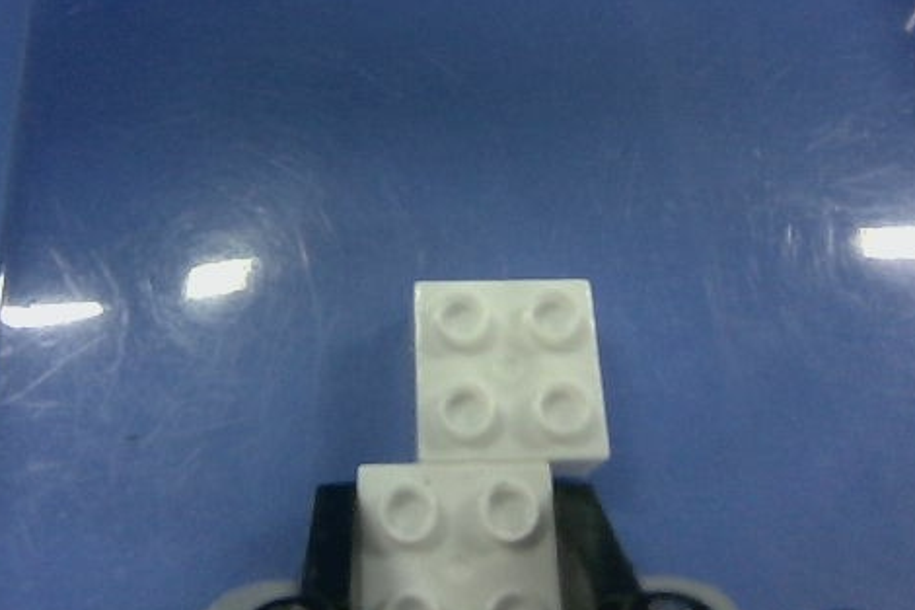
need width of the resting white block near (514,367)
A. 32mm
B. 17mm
A.
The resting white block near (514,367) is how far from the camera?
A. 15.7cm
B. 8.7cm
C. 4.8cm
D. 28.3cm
A.
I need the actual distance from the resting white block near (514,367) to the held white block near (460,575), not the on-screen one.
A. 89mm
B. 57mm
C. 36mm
C.
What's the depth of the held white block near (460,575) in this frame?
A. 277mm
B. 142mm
B.
